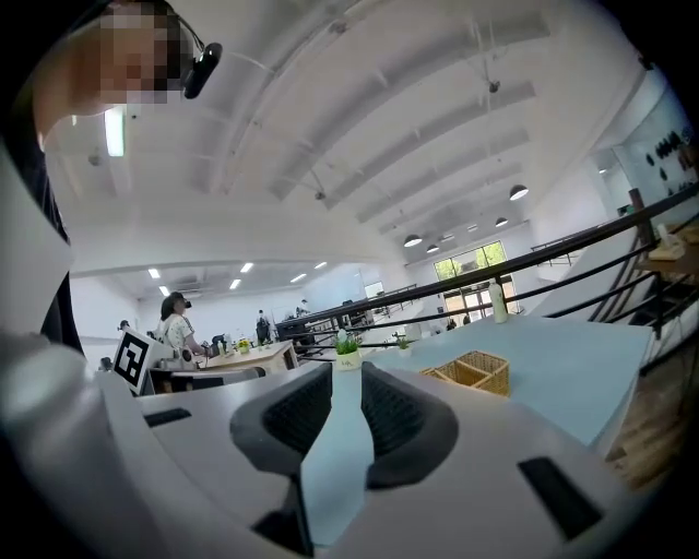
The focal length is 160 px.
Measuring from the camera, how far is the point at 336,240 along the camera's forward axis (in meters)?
4.442

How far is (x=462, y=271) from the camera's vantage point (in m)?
5.888

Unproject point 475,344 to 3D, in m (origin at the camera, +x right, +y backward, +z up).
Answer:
(0.499, -0.537, -0.247)

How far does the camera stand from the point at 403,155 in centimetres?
284.5

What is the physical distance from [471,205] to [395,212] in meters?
2.881

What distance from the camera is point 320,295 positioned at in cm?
593.6

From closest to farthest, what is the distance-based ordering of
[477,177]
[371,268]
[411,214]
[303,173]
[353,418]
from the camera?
[353,418], [303,173], [477,177], [411,214], [371,268]

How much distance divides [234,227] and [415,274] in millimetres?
6581

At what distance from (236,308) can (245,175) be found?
4.499 m

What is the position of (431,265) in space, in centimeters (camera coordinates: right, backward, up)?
(354.0, -664.2, 71.7)

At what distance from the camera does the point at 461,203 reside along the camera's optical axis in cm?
490.4

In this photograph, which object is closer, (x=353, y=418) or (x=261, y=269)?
(x=353, y=418)

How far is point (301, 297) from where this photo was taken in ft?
20.148

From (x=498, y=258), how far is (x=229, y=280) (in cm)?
1002.7

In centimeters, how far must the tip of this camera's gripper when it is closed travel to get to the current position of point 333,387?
59.4

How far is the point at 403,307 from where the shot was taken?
6.582 m

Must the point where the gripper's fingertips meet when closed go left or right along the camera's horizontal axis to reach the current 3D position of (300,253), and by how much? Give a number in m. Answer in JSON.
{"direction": "left", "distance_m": 1.056}

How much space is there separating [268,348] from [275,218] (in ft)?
8.511

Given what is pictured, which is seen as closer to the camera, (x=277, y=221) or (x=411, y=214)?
(x=277, y=221)

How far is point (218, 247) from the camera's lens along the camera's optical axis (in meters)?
2.204

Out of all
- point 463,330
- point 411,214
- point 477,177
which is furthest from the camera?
point 411,214

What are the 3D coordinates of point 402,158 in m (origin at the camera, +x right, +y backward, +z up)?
(1.169, -3.062, 2.755)

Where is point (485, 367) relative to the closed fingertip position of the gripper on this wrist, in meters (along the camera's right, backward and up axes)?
(0.338, -0.201, -0.155)

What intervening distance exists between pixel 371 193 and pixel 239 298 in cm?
551.8

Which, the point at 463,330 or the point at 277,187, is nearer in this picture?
the point at 463,330

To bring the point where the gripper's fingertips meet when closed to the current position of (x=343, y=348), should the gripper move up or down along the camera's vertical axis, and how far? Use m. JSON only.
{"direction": "down", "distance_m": 0.247}

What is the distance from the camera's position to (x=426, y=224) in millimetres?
6006
